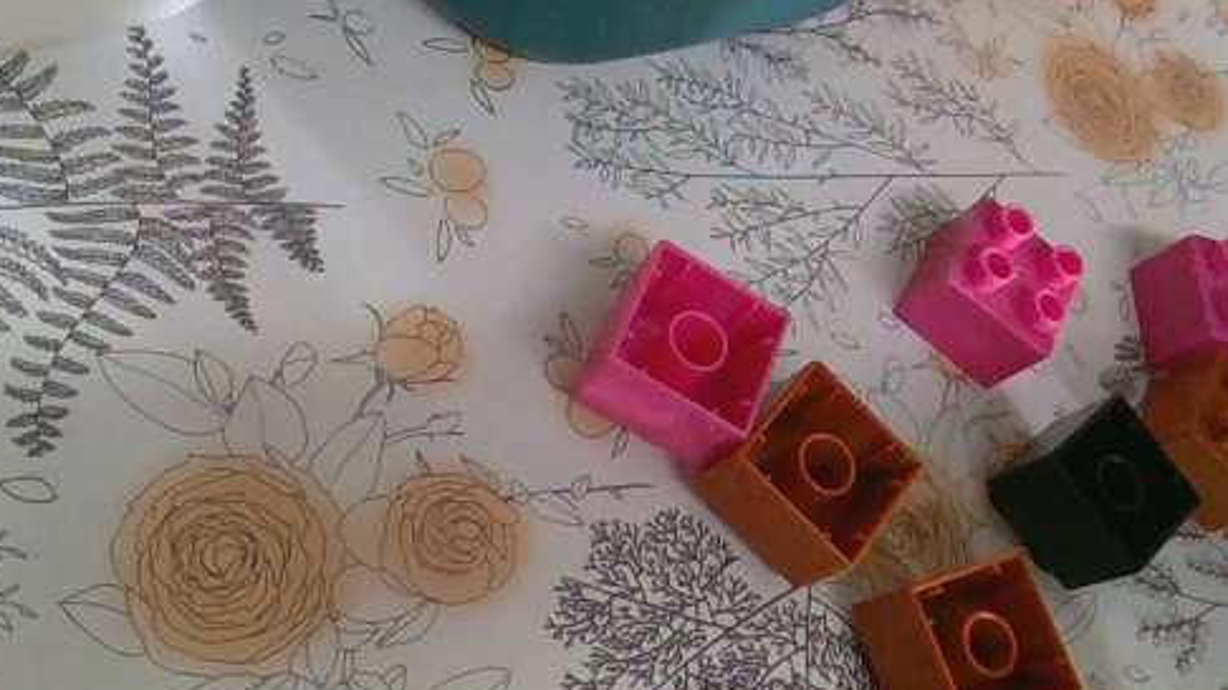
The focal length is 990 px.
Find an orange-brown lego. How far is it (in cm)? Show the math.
Position in the image: (817, 481)
Edge pixels: (751, 547), (876, 418)
Apparent size = √((876 - 751)² + (547 - 418)²) = 180 px
Actual size ≈ 3.6 cm
Distance = focal length · actual size / apparent size = 990 · 3.6 / 180 = 19.8 cm
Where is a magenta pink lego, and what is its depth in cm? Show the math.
Position in the image: (989, 294)
Edge pixels: (934, 239), (1055, 342)
Apparent size = √((1055 - 934)² + (342 - 239)²) = 159 px
Actual size ≈ 3.8 cm
Distance = focal length · actual size / apparent size = 990 · 3.8 / 159 = 23.7 cm
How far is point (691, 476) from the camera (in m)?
0.210
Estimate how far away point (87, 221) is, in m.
0.187
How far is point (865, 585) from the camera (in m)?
0.216
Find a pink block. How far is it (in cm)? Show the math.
Position in the image: (680, 362)
Edge pixels: (642, 437), (731, 282)
Apparent size = √((731 - 642)² + (437 - 282)²) = 179 px
Actual size ≈ 3.6 cm
Distance = focal length · actual size / apparent size = 990 · 3.6 / 179 = 19.9 cm
